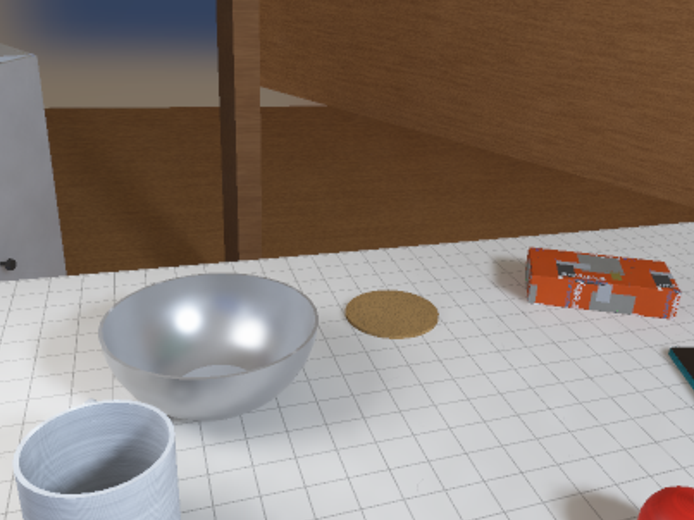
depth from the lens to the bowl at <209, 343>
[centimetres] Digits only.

68.7

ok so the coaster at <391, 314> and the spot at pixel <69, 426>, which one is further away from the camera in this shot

coaster at <391, 314>

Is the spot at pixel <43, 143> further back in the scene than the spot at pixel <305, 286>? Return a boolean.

true

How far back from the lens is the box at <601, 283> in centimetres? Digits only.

78.3

